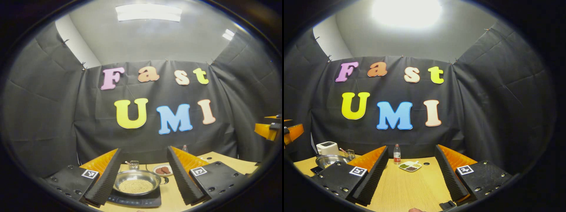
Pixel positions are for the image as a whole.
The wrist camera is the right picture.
distance from camera to pixel (333,124) in inches?
Answer: 24
At what distance from the camera does pixel (451,57) appear in inches?
Answer: 90
What's the camera's distance to pixel (411,174) in inches?
Answer: 19
what is distance of pixel (360,151) to the camera
(in inches)
Answer: 26
Let me know the depth of pixel (416,142). (in inches)
Answer: 33
the depth at pixel (422,48) in inches?
Answer: 81
How far does pixel (440,111) lie from the point of view of this shot in inches?
Answer: 38
